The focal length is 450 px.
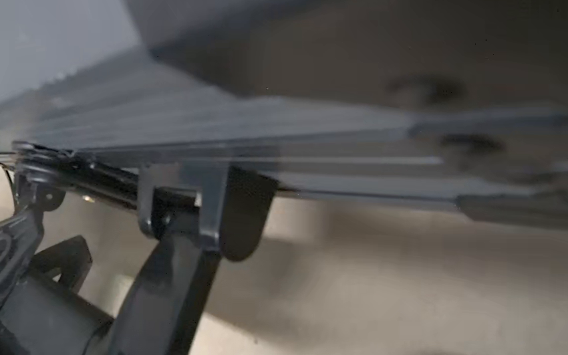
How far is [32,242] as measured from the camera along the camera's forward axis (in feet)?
0.524

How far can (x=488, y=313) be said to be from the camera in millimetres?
111

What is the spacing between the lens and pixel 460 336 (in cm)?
11.3

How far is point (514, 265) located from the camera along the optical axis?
110 mm

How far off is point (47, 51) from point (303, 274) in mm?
100

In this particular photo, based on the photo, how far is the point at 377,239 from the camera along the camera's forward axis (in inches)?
5.10

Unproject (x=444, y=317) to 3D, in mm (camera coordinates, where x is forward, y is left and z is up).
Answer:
(115, -34, -29)

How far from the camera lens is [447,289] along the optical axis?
0.117 meters

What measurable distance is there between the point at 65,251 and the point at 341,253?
0.374ft

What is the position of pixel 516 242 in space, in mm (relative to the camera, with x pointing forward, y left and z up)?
(111, -46, -13)

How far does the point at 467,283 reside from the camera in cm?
11.5

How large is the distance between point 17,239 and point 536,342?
167 mm

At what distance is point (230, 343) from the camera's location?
0.152 metres
